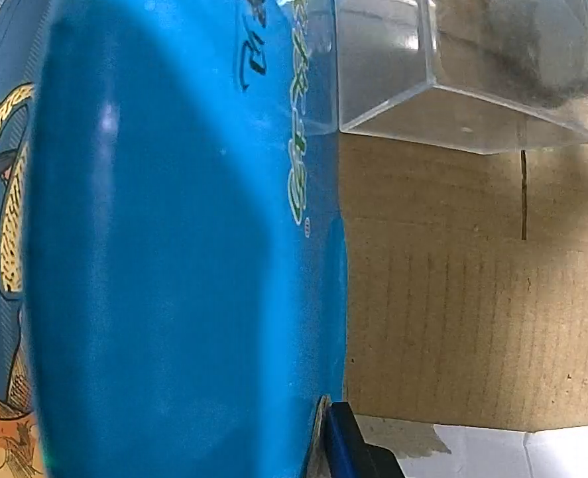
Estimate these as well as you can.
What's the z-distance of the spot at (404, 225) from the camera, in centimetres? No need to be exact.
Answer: From the viewpoint of this photo, the spot at (404, 225) is 27cm away.
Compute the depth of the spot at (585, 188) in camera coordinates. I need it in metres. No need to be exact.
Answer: The camera is separated from the spot at (585, 188) by 0.28m.
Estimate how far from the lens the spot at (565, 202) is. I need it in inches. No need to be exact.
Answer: The spot at (565, 202) appears at a camera distance of 11in.
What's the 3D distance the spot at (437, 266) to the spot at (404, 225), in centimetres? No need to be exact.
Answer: A straight line from the spot at (437, 266) to the spot at (404, 225) would be 4cm long.
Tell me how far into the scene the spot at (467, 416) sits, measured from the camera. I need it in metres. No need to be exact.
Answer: The spot at (467, 416) sits 0.26m from the camera.
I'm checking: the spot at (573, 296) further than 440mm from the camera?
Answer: nope
